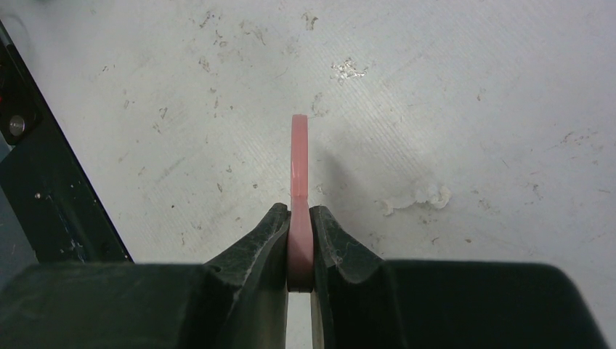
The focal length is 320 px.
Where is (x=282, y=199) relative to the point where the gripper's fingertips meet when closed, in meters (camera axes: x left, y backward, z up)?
(0.022, -0.193, -0.009)

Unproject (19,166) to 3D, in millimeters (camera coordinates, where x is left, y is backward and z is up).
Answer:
(417, -453, 11)

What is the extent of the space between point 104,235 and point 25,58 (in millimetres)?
296

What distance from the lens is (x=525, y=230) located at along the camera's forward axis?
0.28 metres

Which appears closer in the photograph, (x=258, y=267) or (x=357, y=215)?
(x=258, y=267)

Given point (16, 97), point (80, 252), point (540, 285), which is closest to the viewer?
point (540, 285)

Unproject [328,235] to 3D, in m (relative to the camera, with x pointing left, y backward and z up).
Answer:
(-0.007, -0.101, -0.019)

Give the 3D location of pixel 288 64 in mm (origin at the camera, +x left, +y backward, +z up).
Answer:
(19, -343, 119)

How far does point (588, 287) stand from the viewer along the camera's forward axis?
0.26 metres

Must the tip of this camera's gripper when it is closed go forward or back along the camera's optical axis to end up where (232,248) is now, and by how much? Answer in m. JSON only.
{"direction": "back", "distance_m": 0.059}

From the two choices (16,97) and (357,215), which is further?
(16,97)

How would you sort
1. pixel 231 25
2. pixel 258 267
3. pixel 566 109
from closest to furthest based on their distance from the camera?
pixel 258 267 < pixel 566 109 < pixel 231 25

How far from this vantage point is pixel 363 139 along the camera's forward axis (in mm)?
319

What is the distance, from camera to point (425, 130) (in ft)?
0.99

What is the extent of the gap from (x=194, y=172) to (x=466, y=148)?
11.59 inches

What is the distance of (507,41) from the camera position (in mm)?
284

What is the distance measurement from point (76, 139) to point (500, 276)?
1.710 ft

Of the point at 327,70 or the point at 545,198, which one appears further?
the point at 327,70

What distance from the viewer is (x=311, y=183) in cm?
33.3

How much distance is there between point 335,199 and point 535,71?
21.5cm

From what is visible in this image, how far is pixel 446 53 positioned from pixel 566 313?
31.7 cm

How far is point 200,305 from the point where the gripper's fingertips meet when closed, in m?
0.12

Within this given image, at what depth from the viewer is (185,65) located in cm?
38.0

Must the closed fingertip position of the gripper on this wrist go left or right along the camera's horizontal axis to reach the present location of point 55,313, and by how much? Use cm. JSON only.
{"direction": "left", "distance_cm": 2.0}

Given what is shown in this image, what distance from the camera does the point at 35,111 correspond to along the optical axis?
445mm

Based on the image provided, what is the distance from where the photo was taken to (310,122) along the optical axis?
0.34 m
